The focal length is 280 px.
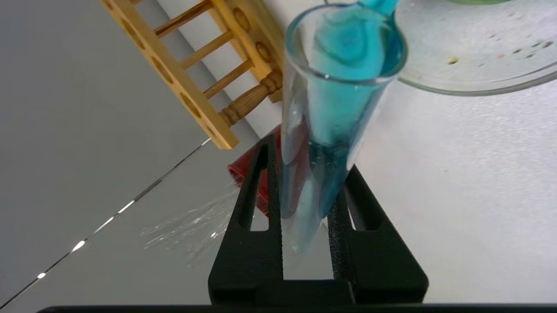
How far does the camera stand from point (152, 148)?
38.7cm

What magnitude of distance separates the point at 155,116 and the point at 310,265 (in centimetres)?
36.2

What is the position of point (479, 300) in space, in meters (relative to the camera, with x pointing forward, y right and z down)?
(0.269, 0.198, 0.142)

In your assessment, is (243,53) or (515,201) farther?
(243,53)

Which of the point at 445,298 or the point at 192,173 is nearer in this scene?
the point at 445,298

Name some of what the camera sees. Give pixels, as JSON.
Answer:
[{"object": "tube", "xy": [343, 100]}]

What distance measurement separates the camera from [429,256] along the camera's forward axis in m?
0.283

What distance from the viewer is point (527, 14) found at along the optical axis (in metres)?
0.093

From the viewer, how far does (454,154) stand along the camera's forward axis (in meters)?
0.168

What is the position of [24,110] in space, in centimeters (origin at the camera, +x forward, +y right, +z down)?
(32.5, -29.4, -5.1)

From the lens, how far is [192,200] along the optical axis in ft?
1.359

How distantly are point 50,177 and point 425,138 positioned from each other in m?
0.406

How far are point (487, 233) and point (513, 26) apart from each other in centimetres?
15.5

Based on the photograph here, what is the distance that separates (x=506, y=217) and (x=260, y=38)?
20.4cm

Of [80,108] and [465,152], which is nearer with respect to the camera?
[465,152]

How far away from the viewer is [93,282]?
36.8 cm

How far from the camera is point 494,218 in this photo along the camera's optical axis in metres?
0.177

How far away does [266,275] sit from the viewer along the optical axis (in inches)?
2.74
